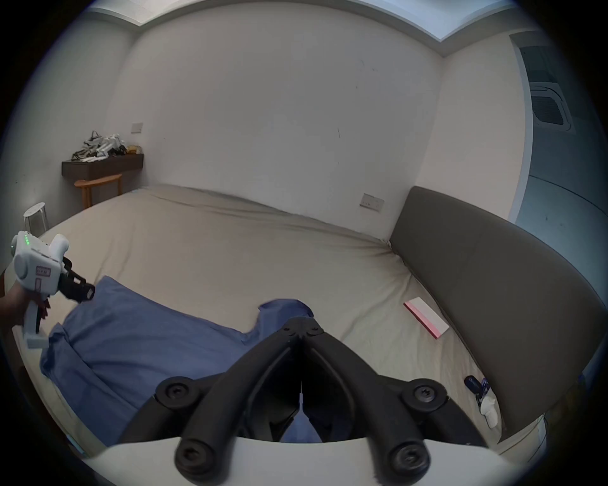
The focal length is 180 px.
larger camera distance the surface at (305, 130) or the surface at (434, 204)	The surface at (305, 130).
camera range to the surface at (230, 121)	1011 mm.
the surface at (232, 127) vs the surface at (385, 324) nearer camera	The surface at (385, 324).
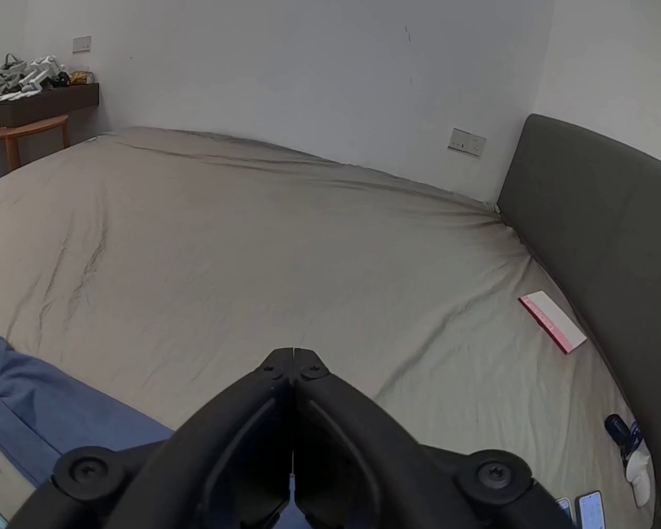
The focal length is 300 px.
larger camera distance the surface at (264, 397) or the surface at (471, 294)	The surface at (471, 294).
camera range to the surface at (524, 328)	620 mm.
the surface at (419, 79) vs the surface at (365, 253) nearer camera	The surface at (365, 253).
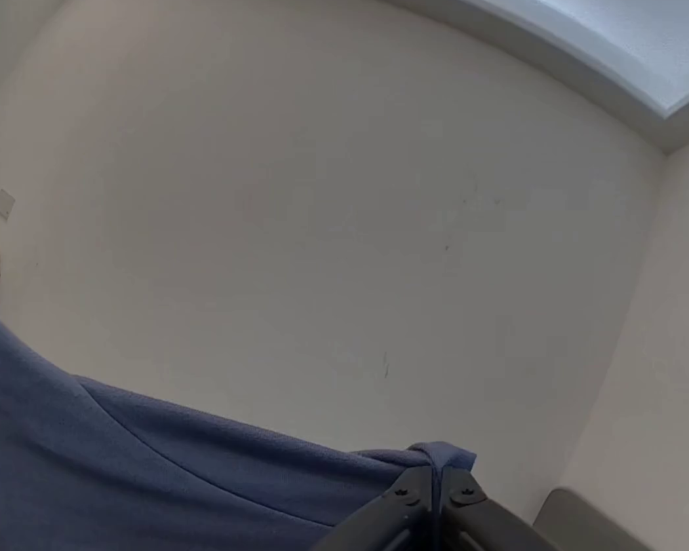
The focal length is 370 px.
larger camera distance the surface at (543, 337) or the surface at (276, 32)	The surface at (276, 32).
camera range to the surface at (175, 102)	1214 mm.
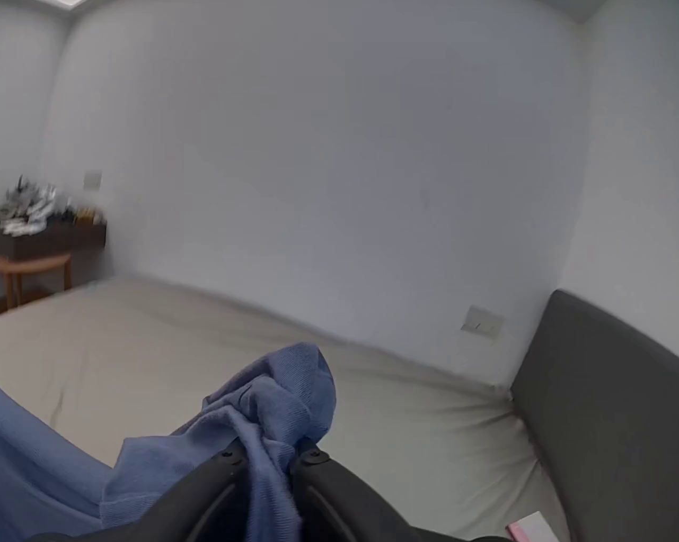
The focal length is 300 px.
larger camera distance the surface at (368, 452) or the surface at (158, 412)	The surface at (368, 452).
camera range to the surface at (363, 264)	1179 mm.
